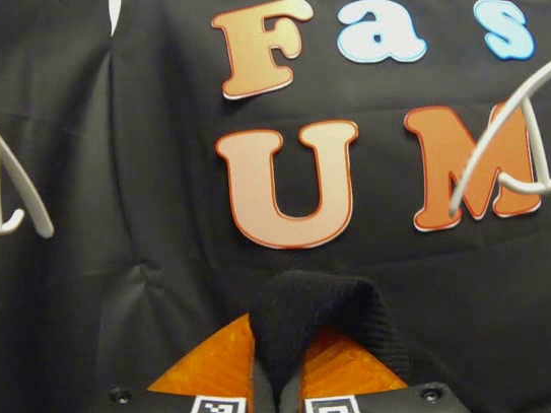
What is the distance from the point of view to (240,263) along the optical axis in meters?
0.820

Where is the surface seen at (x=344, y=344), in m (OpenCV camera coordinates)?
(0.025, 0.060, 0.111)

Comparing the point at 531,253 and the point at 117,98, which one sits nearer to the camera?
the point at 531,253

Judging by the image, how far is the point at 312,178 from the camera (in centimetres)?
75.6

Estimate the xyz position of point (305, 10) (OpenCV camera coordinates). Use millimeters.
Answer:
(82, -586, 713)

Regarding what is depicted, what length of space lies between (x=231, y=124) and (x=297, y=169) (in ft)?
0.702

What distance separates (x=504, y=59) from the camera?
0.617m

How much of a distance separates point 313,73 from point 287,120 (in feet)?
0.493

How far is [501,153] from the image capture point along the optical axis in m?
0.645

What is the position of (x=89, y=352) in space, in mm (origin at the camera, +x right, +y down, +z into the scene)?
(-417, 402, 588)

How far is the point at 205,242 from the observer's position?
33.23 inches

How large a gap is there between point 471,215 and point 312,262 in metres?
0.410

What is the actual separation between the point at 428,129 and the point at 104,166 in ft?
2.653

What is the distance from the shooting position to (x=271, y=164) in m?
0.760

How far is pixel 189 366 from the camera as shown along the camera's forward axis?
92mm

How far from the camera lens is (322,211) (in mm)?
749

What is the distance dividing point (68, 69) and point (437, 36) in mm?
978

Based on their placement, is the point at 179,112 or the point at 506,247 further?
the point at 179,112

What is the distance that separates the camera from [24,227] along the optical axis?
50.6 cm

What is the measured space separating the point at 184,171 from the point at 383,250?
0.555 meters
